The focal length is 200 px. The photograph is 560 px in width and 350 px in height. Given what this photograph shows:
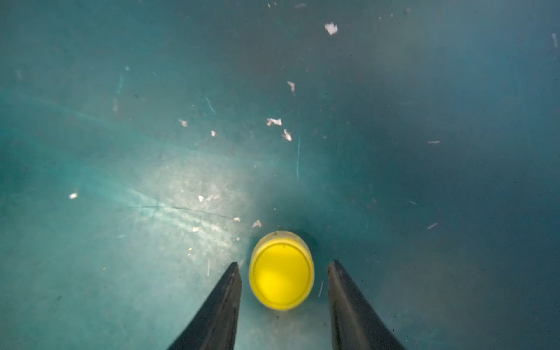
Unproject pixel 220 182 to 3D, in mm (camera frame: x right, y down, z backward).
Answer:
(-34, 9, -109)

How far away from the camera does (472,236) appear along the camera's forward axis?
110mm

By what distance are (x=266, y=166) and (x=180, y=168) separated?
48 millimetres

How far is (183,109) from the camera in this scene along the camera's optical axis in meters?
0.11

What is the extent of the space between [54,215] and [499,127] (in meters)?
0.26

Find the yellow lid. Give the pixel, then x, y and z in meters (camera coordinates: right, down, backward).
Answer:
(281,270), at (0.000, 0.048, -0.095)

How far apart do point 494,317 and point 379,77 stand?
141 mm

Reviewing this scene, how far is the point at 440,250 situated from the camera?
11.0 cm

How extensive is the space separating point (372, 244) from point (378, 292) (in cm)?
2.5

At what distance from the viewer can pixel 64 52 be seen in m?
0.11

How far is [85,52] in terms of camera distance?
0.364 ft

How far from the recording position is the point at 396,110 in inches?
4.41

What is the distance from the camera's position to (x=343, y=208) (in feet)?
0.36

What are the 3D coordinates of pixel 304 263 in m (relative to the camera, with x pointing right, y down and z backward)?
(0.012, 0.045, -0.095)

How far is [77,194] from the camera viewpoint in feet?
0.35
